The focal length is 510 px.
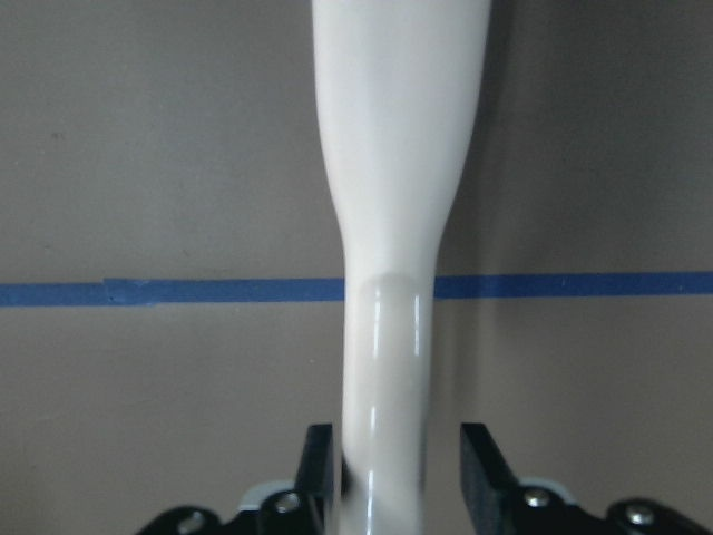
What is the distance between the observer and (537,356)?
211mm

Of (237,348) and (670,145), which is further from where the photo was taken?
(237,348)

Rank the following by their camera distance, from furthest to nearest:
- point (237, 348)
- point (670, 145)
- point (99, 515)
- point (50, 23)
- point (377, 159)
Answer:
point (99, 515)
point (237, 348)
point (670, 145)
point (50, 23)
point (377, 159)

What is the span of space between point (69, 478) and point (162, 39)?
7.67 inches

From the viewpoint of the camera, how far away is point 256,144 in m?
0.17

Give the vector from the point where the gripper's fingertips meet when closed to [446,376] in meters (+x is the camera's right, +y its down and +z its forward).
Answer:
(0.024, -0.013, 0.055)

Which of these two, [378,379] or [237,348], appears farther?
[237,348]

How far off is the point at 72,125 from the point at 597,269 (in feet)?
0.63

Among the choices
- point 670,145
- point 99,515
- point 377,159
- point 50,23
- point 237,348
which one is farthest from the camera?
point 99,515

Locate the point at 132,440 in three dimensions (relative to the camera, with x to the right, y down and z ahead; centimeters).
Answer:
(-10.0, 7.7, 22.3)

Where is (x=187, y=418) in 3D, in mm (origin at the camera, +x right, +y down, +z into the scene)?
(-75, 66, 219)

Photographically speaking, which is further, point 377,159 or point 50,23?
point 50,23

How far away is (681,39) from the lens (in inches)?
6.38

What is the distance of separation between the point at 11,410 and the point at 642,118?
0.882 feet

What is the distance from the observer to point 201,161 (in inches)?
6.83

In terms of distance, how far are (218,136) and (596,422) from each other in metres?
0.20

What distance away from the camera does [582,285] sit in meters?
0.20

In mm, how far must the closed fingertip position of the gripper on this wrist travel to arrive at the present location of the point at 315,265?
73

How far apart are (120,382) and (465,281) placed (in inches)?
5.70

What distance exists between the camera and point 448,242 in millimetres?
189

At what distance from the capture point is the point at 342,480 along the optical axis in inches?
5.58

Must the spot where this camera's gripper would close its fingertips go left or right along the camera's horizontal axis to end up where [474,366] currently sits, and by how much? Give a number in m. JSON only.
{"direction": "right", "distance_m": 0.035}

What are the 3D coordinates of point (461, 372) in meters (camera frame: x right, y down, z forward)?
(0.041, 0.045, 0.214)

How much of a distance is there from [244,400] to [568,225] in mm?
146

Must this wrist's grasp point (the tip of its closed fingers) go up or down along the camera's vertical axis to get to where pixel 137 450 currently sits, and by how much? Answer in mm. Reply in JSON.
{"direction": "down", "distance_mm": 22}

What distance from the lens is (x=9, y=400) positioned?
21.3 centimetres

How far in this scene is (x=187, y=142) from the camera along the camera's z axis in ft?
0.56
